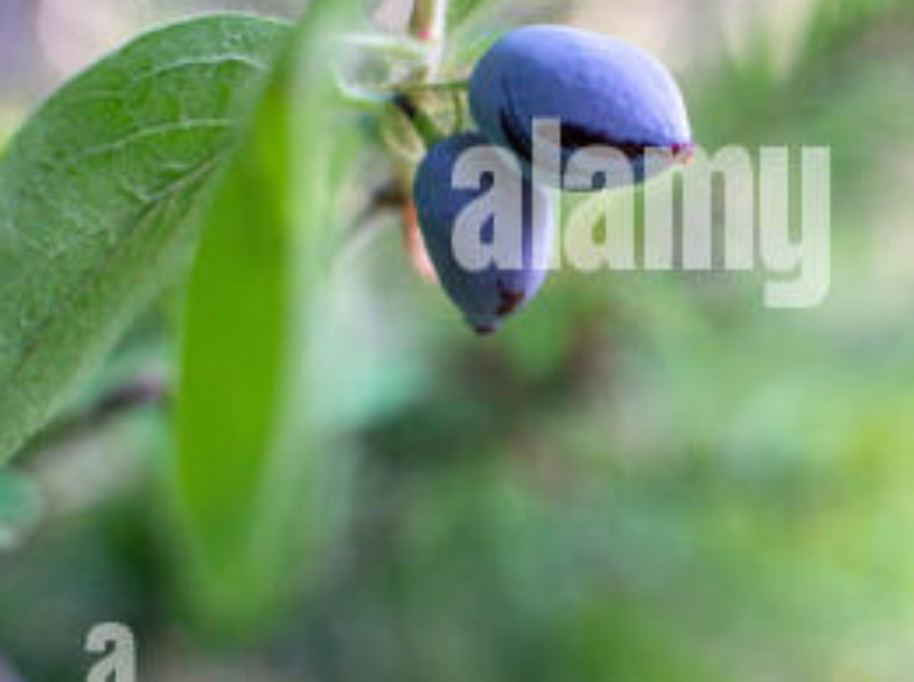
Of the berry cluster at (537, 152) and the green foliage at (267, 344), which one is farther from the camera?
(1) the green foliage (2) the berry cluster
(2) the berry cluster
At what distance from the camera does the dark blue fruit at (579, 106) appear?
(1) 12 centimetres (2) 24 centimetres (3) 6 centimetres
(1) 12 centimetres
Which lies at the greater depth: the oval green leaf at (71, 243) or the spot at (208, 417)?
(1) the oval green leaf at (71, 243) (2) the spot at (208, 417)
(1) the oval green leaf at (71, 243)
